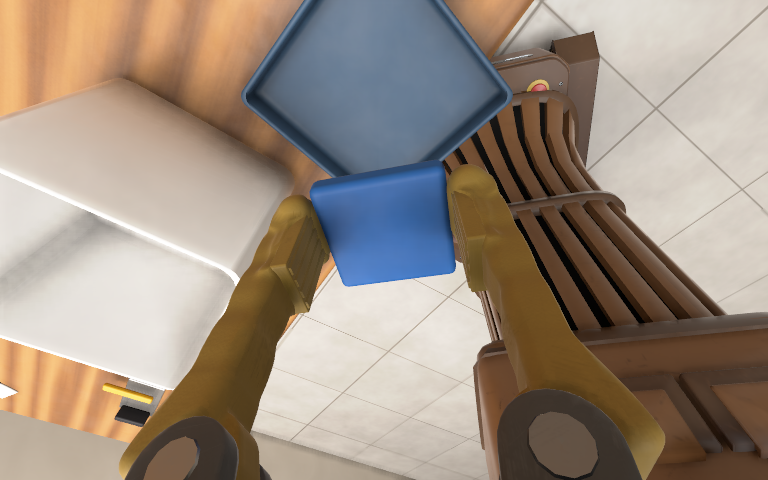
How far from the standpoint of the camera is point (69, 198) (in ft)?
0.575

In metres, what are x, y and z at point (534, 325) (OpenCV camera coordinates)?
(0.031, 0.017, 0.070)

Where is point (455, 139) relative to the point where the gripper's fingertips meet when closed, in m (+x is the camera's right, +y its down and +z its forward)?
(0.057, -0.071, 0.140)

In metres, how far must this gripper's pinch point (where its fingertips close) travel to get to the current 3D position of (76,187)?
0.169

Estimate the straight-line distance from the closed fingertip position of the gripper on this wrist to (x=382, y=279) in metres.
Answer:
0.029

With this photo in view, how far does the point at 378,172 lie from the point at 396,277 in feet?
0.153

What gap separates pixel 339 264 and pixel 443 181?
0.055 meters

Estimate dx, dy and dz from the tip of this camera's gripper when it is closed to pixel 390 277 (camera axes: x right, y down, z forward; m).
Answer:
(0.002, 0.026, 0.011)

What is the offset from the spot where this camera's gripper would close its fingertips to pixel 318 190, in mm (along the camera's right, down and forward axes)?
(-24, -8, -11)

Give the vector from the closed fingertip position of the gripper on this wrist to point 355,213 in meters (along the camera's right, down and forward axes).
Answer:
(-0.011, 0.000, -0.007)

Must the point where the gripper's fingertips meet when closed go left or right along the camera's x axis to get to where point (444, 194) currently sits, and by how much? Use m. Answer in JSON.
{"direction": "right", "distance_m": 0.021}

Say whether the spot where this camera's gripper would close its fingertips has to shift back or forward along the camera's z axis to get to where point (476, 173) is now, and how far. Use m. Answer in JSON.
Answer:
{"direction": "back", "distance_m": 0.019}

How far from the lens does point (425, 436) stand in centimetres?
215.2

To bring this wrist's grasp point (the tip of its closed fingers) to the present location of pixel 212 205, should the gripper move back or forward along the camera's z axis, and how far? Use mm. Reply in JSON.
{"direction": "forward", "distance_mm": 91}

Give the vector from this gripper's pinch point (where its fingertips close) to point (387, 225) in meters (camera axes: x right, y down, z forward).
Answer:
(0.001, 0.004, -0.004)

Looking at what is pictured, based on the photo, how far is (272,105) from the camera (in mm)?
277

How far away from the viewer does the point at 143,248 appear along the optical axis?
35.1 cm

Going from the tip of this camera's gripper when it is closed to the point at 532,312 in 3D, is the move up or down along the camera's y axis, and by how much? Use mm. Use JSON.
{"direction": "down", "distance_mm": 25}

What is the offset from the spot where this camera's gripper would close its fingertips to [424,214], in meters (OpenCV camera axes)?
(0.015, 0.000, -0.008)

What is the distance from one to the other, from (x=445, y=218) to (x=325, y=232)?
4.6 centimetres
